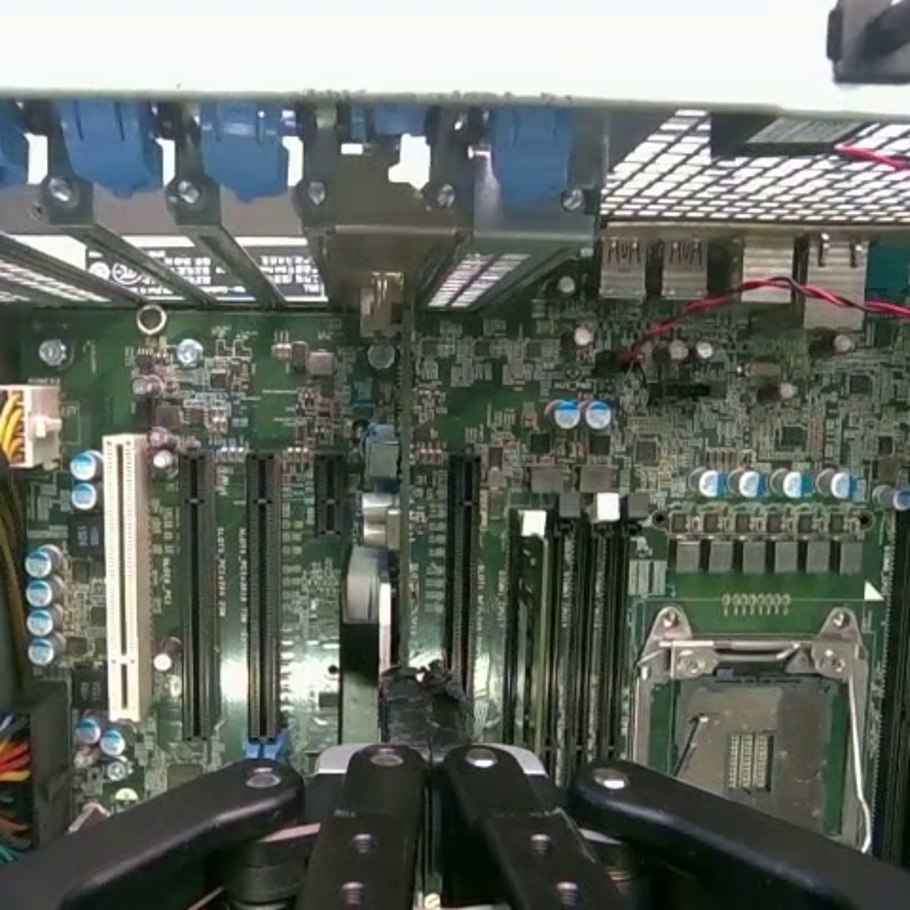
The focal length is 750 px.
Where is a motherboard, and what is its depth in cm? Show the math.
Position in the image: (600, 520)
Edges: (28, 513), (894, 553)
Size in the image = sqrt((894 - 28)^2 + (553 - 513)^2) = 867 px
Real size ≈ 27.4 cm
Depth = focal length * real size / size in the image = 750 * 27.4 / 867 = 23.7 cm
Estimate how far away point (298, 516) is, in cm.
23.2
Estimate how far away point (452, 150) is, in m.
0.118
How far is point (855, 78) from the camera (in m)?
0.079
